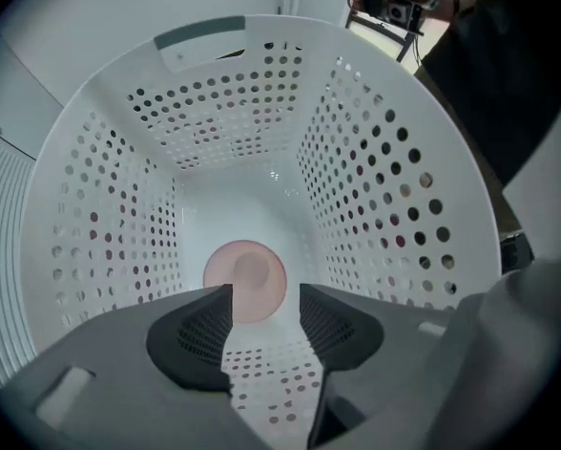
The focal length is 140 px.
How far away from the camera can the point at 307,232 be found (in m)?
0.248

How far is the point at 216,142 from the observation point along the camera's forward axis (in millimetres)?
185

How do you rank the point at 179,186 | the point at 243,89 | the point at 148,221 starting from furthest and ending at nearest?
the point at 179,186 → the point at 148,221 → the point at 243,89

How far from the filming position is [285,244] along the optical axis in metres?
0.246

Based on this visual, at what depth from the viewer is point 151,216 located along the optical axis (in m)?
0.155

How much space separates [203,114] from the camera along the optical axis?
5.21 inches

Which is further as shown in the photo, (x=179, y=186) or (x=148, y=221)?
(x=179, y=186)

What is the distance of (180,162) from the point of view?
0.198 metres

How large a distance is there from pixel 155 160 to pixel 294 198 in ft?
0.774

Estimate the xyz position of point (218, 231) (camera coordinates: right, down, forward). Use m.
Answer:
(-0.105, 0.012, 0.234)

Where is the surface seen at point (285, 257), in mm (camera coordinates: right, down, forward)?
(9, 55, 243)

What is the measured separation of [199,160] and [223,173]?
5.0cm

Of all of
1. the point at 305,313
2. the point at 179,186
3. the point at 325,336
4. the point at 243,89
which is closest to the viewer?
the point at 325,336

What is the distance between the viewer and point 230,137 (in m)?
0.183

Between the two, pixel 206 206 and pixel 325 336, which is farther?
pixel 206 206

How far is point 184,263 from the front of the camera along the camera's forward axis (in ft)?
0.710

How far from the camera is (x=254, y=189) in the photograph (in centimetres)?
25.0

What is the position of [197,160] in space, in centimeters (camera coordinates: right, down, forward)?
(-14.0, -10.9, 20.6)

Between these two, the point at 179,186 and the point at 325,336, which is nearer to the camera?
the point at 325,336

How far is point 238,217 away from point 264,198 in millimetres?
57

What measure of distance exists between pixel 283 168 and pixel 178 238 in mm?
228

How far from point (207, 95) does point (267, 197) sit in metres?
0.177

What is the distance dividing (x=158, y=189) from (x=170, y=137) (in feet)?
0.263
